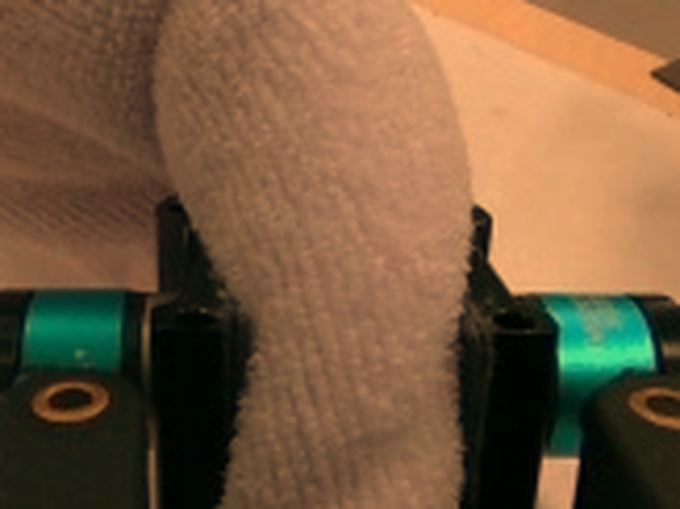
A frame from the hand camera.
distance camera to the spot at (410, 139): 3.3 inches
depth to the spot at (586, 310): 3.4 inches
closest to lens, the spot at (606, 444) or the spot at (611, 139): the spot at (606, 444)
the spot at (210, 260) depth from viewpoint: 3.2 inches
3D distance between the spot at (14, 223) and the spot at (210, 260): 1.7 inches
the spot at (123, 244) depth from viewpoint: 4.4 inches
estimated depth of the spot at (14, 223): 4.5 inches
